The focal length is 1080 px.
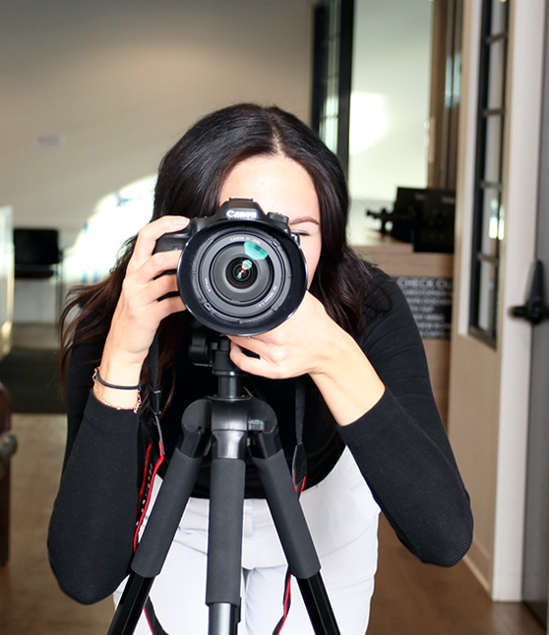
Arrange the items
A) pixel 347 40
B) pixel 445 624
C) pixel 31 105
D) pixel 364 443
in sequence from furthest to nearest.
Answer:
pixel 31 105 → pixel 347 40 → pixel 445 624 → pixel 364 443

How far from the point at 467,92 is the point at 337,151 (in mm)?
3786

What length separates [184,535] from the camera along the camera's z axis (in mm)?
1429

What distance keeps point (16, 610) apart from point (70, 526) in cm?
212

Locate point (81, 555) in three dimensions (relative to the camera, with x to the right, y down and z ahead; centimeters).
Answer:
(-23, 28, 126)

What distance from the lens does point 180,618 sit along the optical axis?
138cm

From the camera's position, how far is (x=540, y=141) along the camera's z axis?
331 centimetres

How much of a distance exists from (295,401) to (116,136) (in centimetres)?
858

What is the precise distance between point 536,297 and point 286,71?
663cm

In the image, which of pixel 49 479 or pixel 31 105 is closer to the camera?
pixel 49 479

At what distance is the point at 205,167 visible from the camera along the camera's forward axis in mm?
1284

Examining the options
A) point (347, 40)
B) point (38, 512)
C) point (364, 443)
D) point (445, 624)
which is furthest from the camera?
point (347, 40)

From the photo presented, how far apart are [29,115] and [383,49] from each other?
123 inches

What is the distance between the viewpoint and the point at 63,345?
4.84 feet

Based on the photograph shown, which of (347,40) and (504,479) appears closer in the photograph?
(504,479)

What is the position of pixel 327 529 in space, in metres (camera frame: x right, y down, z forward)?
(0.07, 0.30, 1.51)

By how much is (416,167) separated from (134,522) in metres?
8.63

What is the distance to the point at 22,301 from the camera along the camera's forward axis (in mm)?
9512

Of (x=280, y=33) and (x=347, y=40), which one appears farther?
(x=280, y=33)

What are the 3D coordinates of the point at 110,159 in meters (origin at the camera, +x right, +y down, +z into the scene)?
(-1.45, -1.40, 9.56)

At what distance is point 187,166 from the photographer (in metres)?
1.29

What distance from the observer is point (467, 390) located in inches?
153

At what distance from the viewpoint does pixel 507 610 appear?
3.36 meters
